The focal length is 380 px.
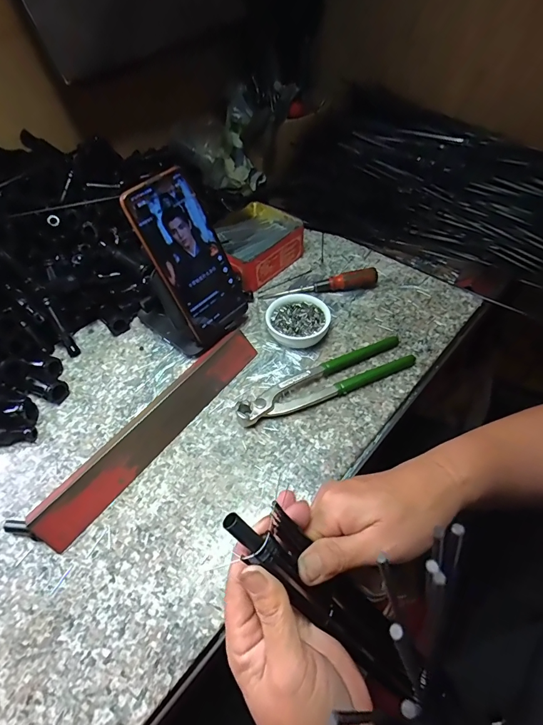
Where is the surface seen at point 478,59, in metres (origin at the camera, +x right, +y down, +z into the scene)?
(0.259, -0.380, 0.475)

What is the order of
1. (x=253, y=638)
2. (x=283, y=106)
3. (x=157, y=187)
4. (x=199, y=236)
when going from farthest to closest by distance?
(x=283, y=106)
(x=199, y=236)
(x=157, y=187)
(x=253, y=638)

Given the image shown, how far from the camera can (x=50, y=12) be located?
433mm

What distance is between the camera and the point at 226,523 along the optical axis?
0.208m

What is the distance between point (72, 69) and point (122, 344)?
1.150 feet

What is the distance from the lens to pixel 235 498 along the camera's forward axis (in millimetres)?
332

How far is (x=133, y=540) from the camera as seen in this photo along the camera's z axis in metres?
0.312

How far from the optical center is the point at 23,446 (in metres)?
0.372

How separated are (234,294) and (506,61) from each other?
43.5cm

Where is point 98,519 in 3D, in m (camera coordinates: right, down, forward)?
(-0.148, 0.135, 0.325)

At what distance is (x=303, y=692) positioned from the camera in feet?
0.615

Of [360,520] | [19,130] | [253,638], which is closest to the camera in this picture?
[253,638]

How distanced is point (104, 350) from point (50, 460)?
0.455 ft

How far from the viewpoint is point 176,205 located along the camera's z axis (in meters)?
0.370

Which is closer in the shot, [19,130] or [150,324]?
[150,324]

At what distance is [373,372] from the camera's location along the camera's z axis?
40.5 cm

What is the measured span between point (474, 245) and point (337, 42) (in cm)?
59.3

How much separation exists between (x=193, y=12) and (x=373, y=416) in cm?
65.3

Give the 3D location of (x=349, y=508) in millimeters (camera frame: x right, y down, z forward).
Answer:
(50, 94, 244)

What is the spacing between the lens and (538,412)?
32.8 cm

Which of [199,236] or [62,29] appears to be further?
[62,29]

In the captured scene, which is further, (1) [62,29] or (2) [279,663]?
(1) [62,29]

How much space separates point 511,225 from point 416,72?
315 mm
